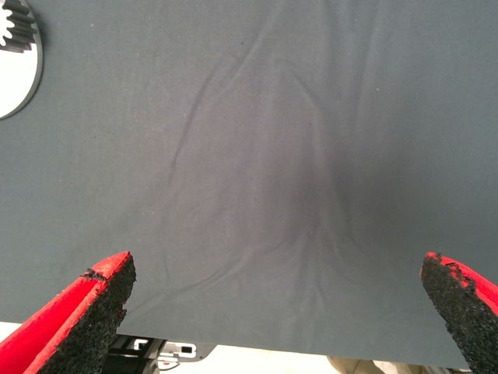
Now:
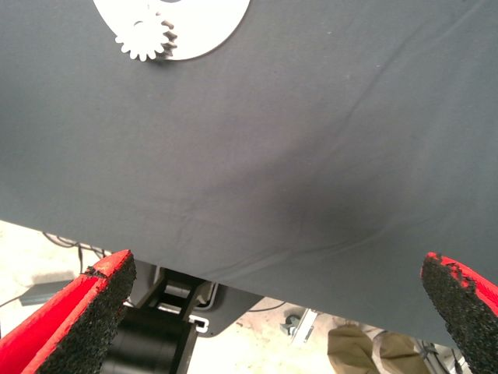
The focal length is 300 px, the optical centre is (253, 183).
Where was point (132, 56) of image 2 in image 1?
out of view
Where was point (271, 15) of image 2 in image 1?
[75, 90]
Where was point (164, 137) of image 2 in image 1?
[18, 212]
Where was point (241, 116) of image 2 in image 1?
[79, 181]
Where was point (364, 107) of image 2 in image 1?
[185, 153]
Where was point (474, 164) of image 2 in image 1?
[306, 185]
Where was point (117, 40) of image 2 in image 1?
out of view
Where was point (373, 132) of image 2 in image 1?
[201, 174]
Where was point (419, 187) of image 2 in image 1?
[261, 215]
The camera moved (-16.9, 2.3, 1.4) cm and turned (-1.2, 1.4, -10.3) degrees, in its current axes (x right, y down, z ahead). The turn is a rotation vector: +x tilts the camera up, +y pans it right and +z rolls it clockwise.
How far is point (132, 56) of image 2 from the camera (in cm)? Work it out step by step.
In image 1: out of view, so can't triangulate
Estimated depth ≈ 25.9 cm
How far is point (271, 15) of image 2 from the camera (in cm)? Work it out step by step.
In image 1: (75, 90)
Lens distortion: small
Without the rotation = (75, 90) rotated by (1.2, -1.4, 10.3) degrees = (84, 50)
Shift in x = 84 - 271 = -187 px
Pixels from centre = 84 - 253 = -169 px
Depth = (focal length · move right - pixels from centre · move ahead) / shift = (300 · (-16.9) - (-169) · 1.4) / (-187) = (-5070 - (-236.6)) / (-187) = -4833.4 / (-187) = 25.8 cm
